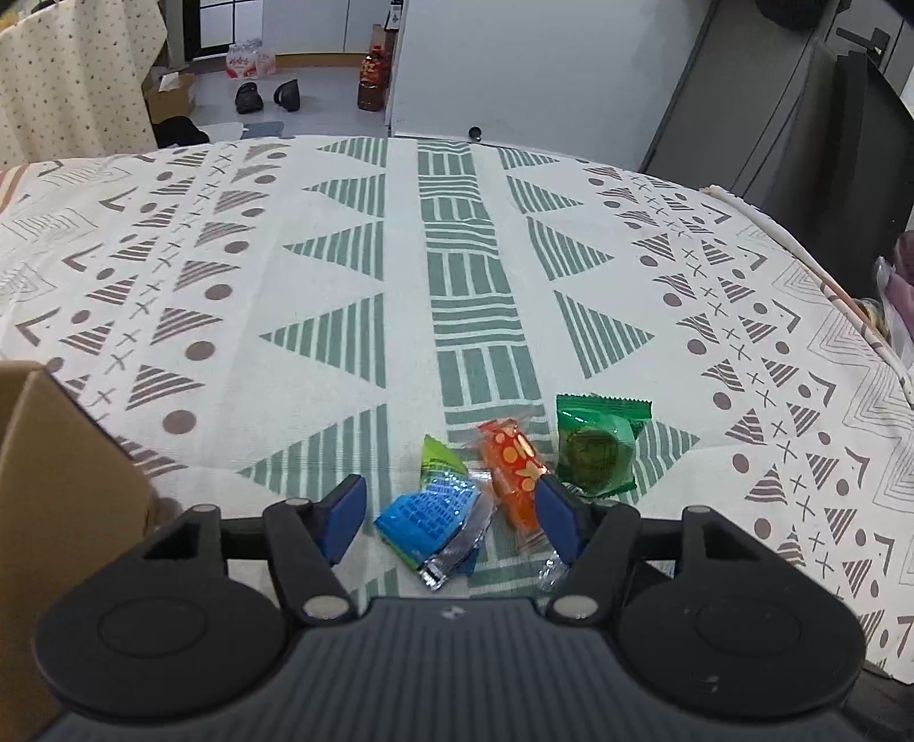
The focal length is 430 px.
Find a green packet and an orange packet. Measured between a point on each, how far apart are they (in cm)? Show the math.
Green packet: pixel (597, 448), depth ≈ 17.9 cm
Orange packet: pixel (513, 467), depth ≈ 18.1 cm
Difference in the image plane ≈ 3.8 cm
Depth difference = 18.1 − 17.9 = 0.2 cm
Total distance = √(difference in the image plane² + depth difference²) = √(3.8² + 0.2²) = 3.8 cm
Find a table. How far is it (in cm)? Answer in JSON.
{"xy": [319, 255], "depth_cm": 26.5}
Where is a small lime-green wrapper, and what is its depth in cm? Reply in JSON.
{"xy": [439, 454], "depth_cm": 17.7}
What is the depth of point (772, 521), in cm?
20.0
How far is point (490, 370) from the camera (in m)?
0.233
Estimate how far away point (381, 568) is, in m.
0.161
